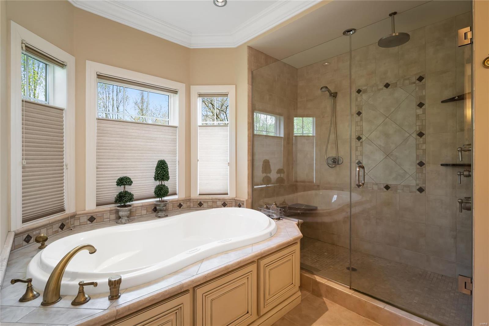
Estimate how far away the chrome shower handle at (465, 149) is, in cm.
171.6
